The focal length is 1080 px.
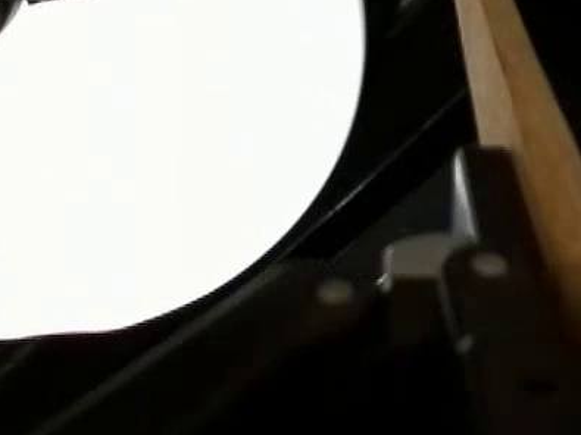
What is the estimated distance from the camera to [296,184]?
564mm

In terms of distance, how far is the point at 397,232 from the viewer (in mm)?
537

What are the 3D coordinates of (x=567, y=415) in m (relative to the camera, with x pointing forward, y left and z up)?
(0.095, -0.024, -0.017)

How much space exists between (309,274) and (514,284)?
2.3 cm

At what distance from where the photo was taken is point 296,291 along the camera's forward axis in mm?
122

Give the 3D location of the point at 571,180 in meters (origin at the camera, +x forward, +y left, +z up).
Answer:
(0.150, -0.039, 0.005)

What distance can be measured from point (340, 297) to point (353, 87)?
41.0 centimetres

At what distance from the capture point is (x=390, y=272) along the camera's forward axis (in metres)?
0.14

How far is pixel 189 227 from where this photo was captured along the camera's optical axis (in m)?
0.59

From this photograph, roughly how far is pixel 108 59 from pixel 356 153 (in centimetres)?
14.9

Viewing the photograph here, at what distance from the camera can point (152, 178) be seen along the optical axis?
603mm

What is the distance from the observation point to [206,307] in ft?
2.03

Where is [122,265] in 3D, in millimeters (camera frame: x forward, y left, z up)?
(581, 88, -24)

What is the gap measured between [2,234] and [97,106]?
0.09 meters

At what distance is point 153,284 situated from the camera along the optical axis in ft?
1.88

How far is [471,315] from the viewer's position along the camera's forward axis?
0.12 m

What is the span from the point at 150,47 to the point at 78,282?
136mm

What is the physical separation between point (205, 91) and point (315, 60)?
0.275ft
